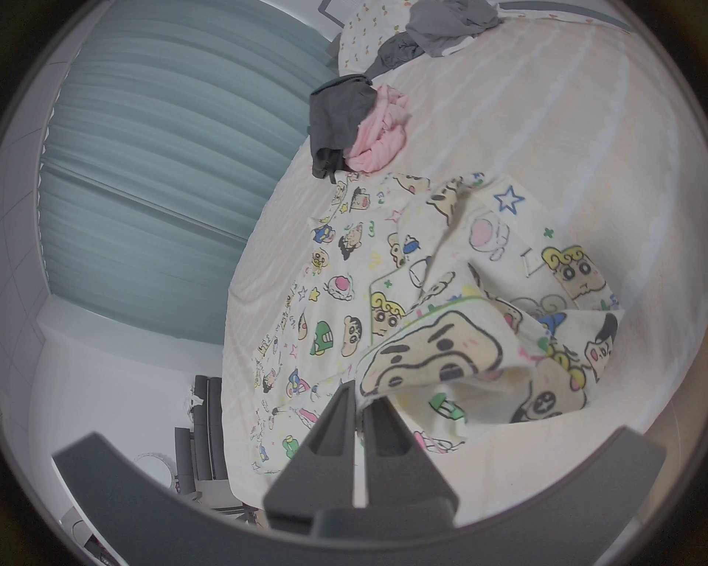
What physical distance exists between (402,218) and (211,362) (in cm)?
268.8

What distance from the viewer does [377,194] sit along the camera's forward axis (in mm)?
243

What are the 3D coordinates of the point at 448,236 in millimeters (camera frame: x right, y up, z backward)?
(88, 43, -162)

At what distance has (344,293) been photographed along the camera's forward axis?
0.261 metres

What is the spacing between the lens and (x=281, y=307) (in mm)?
424

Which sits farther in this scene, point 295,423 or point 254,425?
point 254,425

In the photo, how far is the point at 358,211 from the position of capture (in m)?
0.272

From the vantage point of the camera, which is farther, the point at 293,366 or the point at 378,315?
the point at 293,366

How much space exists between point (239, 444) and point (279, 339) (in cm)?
49.2

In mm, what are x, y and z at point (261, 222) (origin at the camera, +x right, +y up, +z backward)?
(-530, 348, -1012)

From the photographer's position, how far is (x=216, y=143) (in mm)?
949

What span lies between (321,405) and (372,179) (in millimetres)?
321

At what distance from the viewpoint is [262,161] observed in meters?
1.166

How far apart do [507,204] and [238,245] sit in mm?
1807

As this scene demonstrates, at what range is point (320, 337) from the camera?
259 millimetres

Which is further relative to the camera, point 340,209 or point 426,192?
point 340,209

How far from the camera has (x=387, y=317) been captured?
18.3 cm

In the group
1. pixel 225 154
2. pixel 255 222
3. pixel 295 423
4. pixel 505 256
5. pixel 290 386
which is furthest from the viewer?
pixel 255 222

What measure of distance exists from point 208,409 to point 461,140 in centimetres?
267.5

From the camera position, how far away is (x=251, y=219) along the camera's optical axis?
1.411 metres

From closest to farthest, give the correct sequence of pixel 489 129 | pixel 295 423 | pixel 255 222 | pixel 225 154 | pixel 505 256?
pixel 505 256 → pixel 489 129 → pixel 295 423 → pixel 225 154 → pixel 255 222

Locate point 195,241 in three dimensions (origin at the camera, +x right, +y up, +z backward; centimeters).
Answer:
(-133.8, 35.0, -130.9)

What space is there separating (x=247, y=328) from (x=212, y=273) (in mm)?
1358
